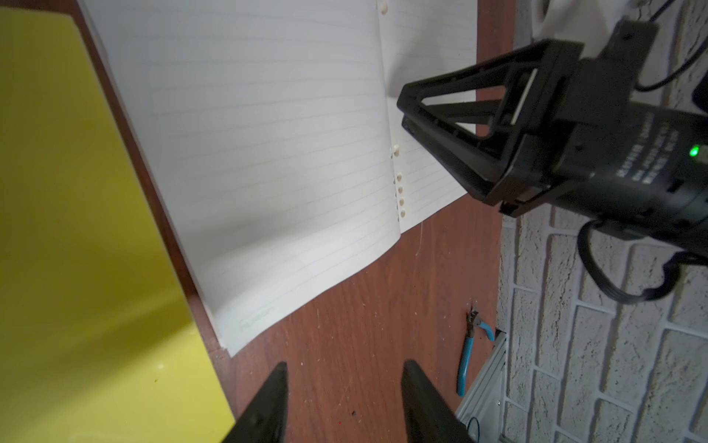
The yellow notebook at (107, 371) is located four inches from the end effector's fingertips.
